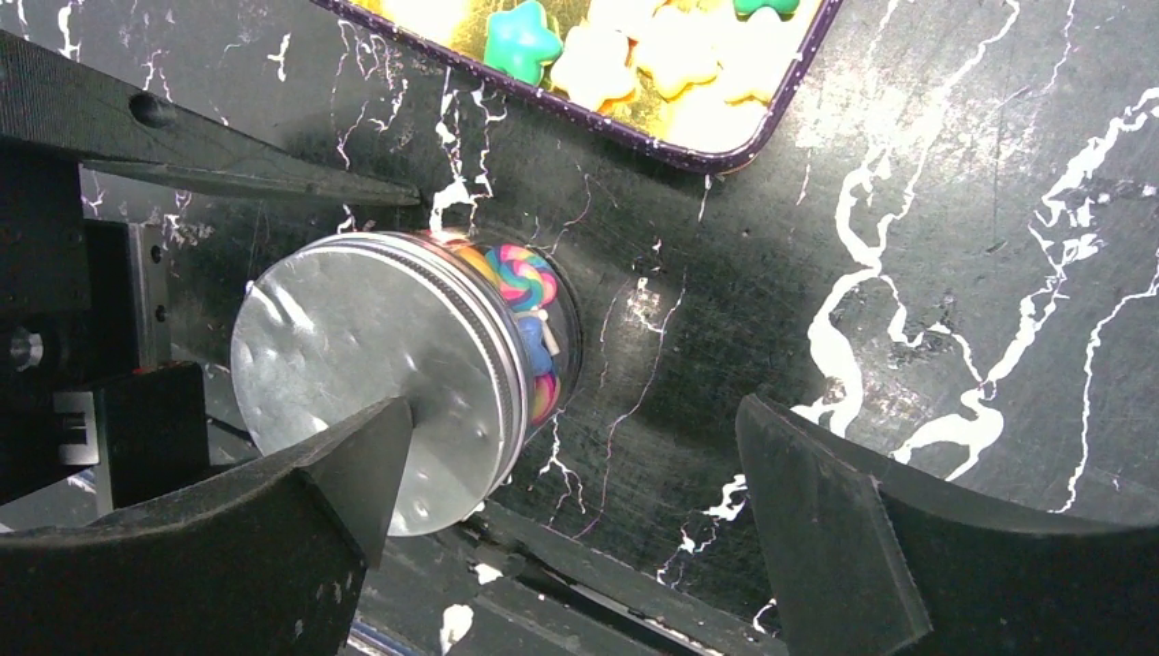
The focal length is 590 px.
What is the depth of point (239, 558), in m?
0.075
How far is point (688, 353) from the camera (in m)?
0.199
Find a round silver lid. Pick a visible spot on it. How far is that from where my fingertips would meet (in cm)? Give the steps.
Where the fingertips would meet: pixel (573, 410), depth ~ 14.9 cm
Round silver lid: pixel (368, 327), depth ~ 14.6 cm
Ahead = object depth - fingertip depth = 14.6 - 14.9 = -0.3 cm
Right of the fingertips ~ -5.1 cm
Down from the fingertips ~ -2.1 cm
Distance = sqrt(ahead**2 + right**2 + down**2) = sqrt((-0.3)**2 + (-5.1)**2 + (-2.1)**2) = 5.5 cm
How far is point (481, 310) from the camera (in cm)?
14.4
